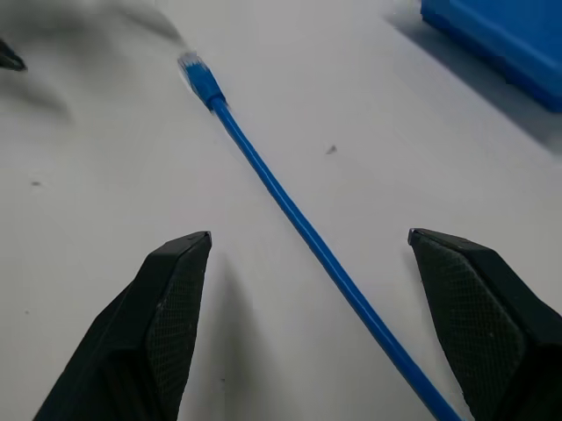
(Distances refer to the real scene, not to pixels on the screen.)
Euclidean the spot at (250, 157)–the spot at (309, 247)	5 cm
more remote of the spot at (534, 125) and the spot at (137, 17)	the spot at (137, 17)
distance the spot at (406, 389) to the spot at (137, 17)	23 cm
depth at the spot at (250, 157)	14 cm
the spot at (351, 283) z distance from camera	11 cm
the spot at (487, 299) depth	7 cm
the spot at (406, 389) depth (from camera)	9 cm
